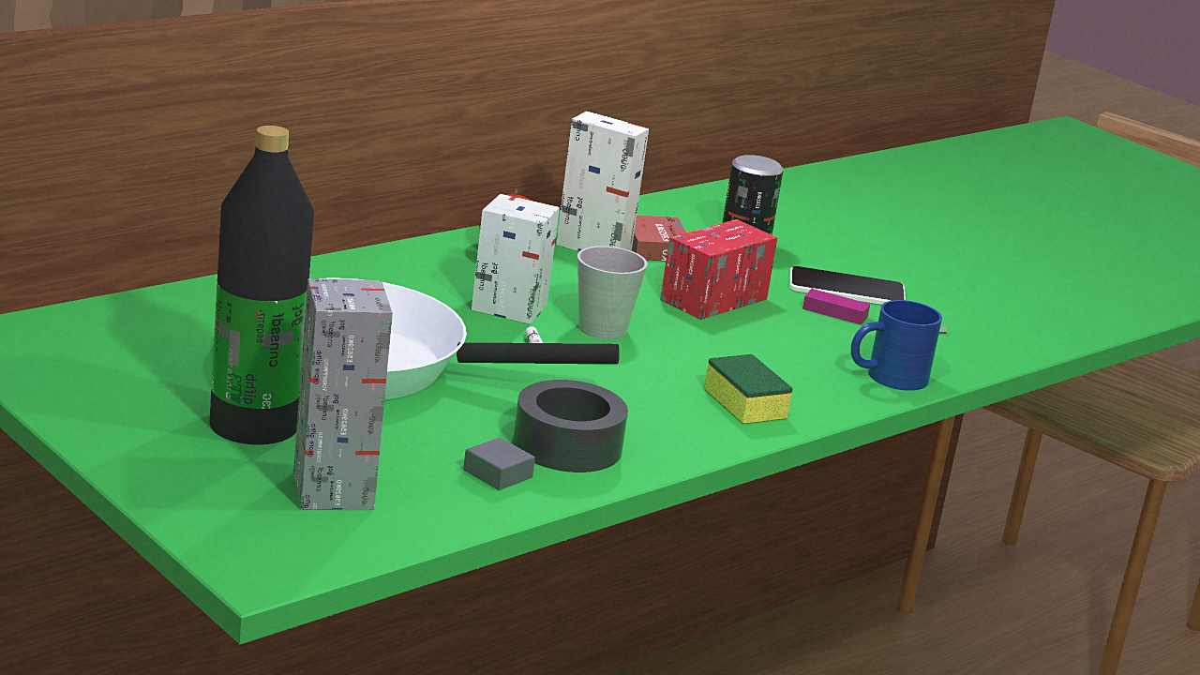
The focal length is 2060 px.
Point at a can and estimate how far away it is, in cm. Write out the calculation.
Pixel: (754, 191)
Endpoints: (748, 223), (759, 155)
Apparent span = √((759 - 748)² + (223 - 155)²) = 69 px
Physical span ≈ 8.7 cm
Distance from the camera = focal length × physical span / apparent span = 2060 × 8.7 / 69 = 259.7 cm
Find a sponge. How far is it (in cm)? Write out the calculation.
Pixel: (748, 388)
Endpoints: (711, 358), (783, 418)
Apparent span = √((783 - 711)² + (418 - 358)²) = 94 px
Physical span ≈ 10.4 cm
Distance from the camera = focal length × physical span / apparent span = 2060 × 10.4 / 94 = 227.9 cm
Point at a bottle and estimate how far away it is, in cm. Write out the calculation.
Pixel: (261, 297)
Endpoints: (254, 443), (272, 126)
Apparent span = √((272 - 254)² + (443 - 126)²) = 318 px
Physical span ≈ 31.7 cm
Distance from the camera = focal length × physical span / apparent span = 2060 × 31.7 / 318 = 205.4 cm
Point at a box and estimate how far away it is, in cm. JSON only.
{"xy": [718, 268], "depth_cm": 243.7}
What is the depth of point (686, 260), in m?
2.445
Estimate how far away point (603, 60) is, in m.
2.784
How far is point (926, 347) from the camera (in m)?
2.324
